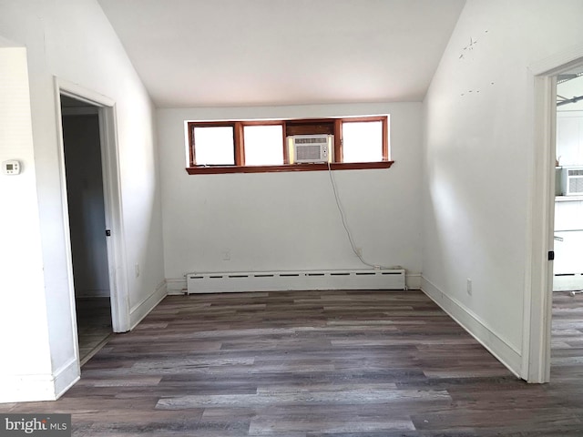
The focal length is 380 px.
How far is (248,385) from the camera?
2.42 meters

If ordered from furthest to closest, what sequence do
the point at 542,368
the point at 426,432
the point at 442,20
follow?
the point at 442,20
the point at 542,368
the point at 426,432

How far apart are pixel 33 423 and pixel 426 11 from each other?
13.1 feet

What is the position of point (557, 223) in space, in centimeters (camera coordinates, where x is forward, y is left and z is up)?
(414, -292, -5)

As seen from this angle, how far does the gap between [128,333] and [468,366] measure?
2.76 metres

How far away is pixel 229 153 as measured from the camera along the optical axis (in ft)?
15.0

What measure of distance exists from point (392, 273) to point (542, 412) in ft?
7.97

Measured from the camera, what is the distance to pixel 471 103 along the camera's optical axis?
3.06 meters

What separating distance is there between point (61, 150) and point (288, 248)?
2.67 metres

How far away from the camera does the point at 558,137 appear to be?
14.0 feet

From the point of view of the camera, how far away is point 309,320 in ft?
11.7

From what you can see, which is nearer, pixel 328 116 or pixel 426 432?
pixel 426 432

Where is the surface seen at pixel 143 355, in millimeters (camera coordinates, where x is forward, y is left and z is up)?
(2900, 1137, -1053)

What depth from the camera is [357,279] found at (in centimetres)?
450

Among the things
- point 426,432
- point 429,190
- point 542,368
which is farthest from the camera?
point 429,190

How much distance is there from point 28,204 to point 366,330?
266cm

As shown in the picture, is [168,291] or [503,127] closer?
[503,127]

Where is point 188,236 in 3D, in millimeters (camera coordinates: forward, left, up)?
(4531, 1240, -213)

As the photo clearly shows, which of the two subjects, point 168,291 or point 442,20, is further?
point 168,291

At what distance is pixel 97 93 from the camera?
2951mm

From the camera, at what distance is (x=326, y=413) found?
2.11 m

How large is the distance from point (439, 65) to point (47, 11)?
330cm

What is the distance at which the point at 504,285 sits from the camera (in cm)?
264
